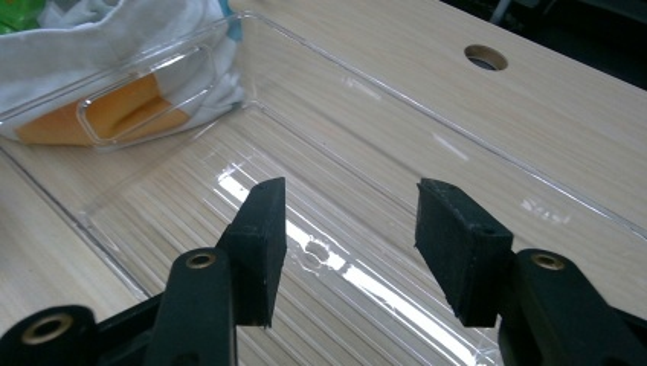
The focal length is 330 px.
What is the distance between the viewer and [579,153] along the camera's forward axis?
0.289 metres

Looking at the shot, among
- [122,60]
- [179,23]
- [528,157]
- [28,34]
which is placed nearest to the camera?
[28,34]

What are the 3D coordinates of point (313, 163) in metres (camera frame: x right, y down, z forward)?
(-0.007, -0.014, 0.248)

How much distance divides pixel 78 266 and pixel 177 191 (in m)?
0.068

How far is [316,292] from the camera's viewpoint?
19.2 centimetres

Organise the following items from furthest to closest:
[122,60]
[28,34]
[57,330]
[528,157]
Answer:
[528,157], [122,60], [28,34], [57,330]

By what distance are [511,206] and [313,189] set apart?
0.486 ft

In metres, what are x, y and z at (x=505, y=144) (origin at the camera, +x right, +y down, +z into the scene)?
(0.158, -0.033, 0.285)

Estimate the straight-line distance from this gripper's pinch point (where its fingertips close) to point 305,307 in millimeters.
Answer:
99

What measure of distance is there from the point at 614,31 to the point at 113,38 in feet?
3.736

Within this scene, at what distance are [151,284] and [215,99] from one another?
0.139 m

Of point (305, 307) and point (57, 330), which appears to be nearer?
point (57, 330)

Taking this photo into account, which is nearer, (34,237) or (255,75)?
(34,237)

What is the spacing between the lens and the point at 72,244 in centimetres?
19.2

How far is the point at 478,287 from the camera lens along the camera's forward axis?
0.074 m

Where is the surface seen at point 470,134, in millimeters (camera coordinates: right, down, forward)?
(128, -41, 287)

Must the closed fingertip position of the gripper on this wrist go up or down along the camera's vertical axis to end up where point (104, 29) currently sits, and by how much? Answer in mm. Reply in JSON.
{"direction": "up", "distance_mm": 78}

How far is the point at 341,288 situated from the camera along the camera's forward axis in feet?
0.638

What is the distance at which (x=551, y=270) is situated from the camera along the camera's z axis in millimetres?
65

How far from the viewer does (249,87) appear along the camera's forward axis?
28.7 centimetres

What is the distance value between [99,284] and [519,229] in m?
0.268

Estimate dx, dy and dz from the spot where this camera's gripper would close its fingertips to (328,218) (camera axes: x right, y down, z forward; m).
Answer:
(-0.005, 0.018, 0.109)

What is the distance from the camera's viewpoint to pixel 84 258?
18.8 cm

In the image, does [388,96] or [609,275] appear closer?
[609,275]

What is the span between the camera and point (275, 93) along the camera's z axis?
289mm

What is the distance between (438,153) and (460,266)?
0.207 m

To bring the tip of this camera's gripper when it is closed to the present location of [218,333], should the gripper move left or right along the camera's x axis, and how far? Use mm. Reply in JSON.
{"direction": "left", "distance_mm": 25}
